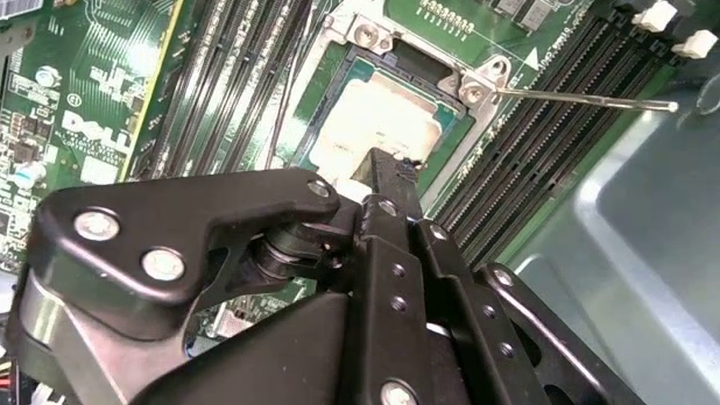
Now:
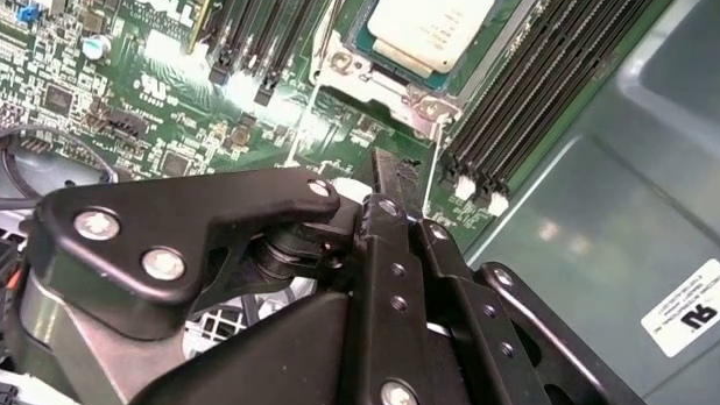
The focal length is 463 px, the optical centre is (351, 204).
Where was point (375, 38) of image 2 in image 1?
[318, 167]
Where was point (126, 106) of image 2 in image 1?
hidden
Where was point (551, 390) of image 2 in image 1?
on the gripper
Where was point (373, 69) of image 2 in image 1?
hidden
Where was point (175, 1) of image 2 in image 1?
[109, 130]
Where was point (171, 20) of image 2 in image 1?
[106, 147]
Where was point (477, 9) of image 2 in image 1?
[423, 141]
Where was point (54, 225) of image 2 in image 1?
on the gripper
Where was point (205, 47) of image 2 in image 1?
hidden
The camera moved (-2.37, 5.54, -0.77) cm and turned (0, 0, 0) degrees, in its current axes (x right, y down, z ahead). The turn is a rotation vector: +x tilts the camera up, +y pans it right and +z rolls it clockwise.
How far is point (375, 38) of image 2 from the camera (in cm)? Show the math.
In image 1: (318, 167)
Lens distortion: small
With the camera's turn undone = (318, 167) rotated by (0, 0, 0) degrees = (318, 167)
Parallax in y = 167 - 38 = 129 px
Pixels from centre = 167 - 204 = -37 px
Depth = (focal length * move down - pixels from centre * move ahead) / parallax = (463 * 5.54 - (-37) * (-0.77)) / 129 = (2565.02 - 28.49) / 129 = 2536.53 / 129 = 19.7 cm
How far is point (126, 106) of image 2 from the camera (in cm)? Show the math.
In image 1: hidden, so can't triangulate
Depth by eye ≈ 21.4 cm
